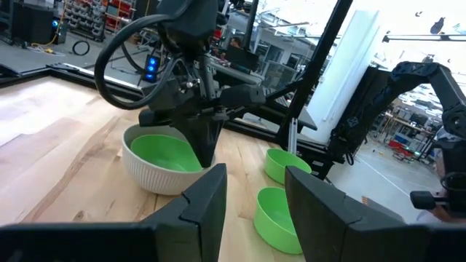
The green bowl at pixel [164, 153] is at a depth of 431 millimeters.
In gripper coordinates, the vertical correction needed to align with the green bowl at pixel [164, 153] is 126 millimeters down.
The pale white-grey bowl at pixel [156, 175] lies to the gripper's left.
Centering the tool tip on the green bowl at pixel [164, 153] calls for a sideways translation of 141 millimeters to the left.
